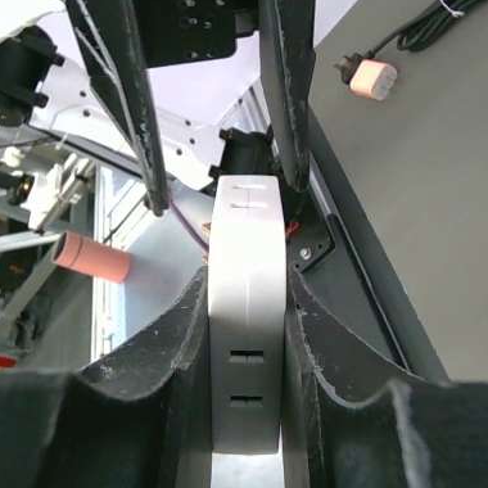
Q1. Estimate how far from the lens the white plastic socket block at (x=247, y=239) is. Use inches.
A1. 4

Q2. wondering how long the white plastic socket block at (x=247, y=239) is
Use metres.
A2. 0.07

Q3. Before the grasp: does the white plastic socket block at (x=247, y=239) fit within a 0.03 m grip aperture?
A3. Yes

